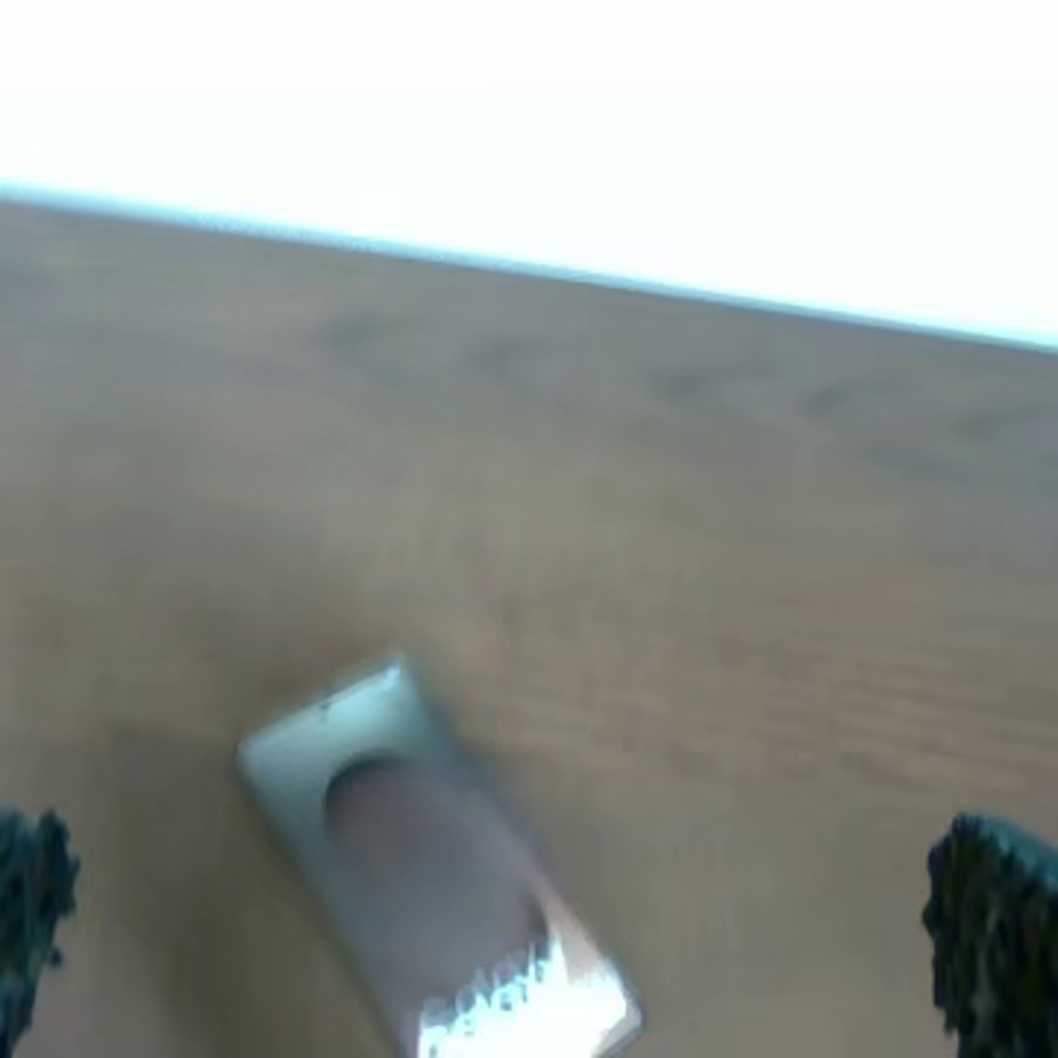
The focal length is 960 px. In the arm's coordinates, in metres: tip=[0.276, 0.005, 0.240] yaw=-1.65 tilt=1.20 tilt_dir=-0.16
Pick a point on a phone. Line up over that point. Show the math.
Phone: at (489, 974)
Where the gripper would land: below the image
Offset right in the image ≈ 0.047 m
Offset up in the image ≈ 0.064 m
Image right, in the arm's axes = (cos(yaw), sin(yaw)) = (cos(-1.65), sin(-1.65)) = (-0.079, -0.997)
Image up, in the arm's axes = (-sin(yaw), cos(yaw)) = (0.997, -0.079)
Move = offset right × image right + offset up × image up = 0.047 × (-0.079, -0.997) + 0.064 × (0.997, -0.079) = (0.060, -0.052) m
Target = tip + move = (0.276, 0.005) + (0.060, -0.052) = (0.336, -0.047) m
Distance to move = √(0.060² + (-0.052)²) = 0.079 m
Already lined up (within 0.02 m)? 0.079 ≥ 0.02, so no
